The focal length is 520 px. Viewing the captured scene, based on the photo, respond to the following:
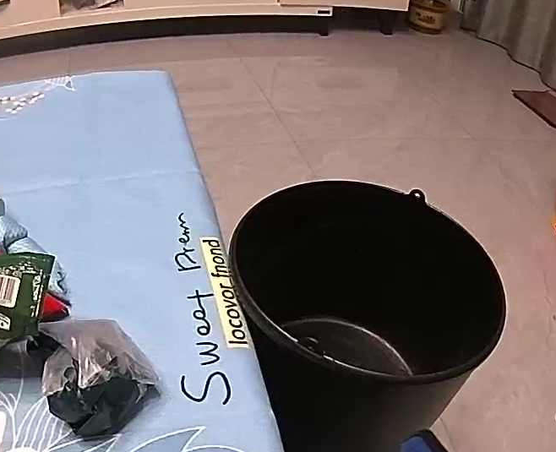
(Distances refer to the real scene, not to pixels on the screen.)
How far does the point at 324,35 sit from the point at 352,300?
5.831 feet

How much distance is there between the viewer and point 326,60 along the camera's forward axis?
1864mm

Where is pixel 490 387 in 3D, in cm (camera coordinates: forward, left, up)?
(82.4, -37.9, -26.4)

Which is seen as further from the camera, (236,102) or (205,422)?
(236,102)

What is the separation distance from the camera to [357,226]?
1.621 feet

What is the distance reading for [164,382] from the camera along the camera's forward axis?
11.94 inches

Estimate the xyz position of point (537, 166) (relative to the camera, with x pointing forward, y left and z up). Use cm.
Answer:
(147.9, -81.6, 20.5)

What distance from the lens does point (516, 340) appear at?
918 millimetres

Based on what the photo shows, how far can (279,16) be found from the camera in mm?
2037

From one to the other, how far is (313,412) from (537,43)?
7.860 feet

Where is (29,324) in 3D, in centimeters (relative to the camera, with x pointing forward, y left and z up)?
(25.4, 13.3, -5.2)

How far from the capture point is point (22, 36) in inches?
67.92

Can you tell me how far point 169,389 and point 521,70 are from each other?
2.41m

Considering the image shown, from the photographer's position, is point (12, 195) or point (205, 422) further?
point (12, 195)

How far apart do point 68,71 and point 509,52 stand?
2.03 m

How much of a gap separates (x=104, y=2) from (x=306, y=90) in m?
0.85

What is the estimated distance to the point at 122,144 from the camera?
50.7 centimetres

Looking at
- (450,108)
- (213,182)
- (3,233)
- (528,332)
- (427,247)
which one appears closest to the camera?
(3,233)

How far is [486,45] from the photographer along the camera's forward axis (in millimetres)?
2380

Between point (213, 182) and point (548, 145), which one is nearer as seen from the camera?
point (213, 182)

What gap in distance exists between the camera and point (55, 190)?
438mm

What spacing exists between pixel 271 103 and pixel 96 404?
4.513ft

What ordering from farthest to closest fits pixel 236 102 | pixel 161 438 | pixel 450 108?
pixel 450 108, pixel 236 102, pixel 161 438
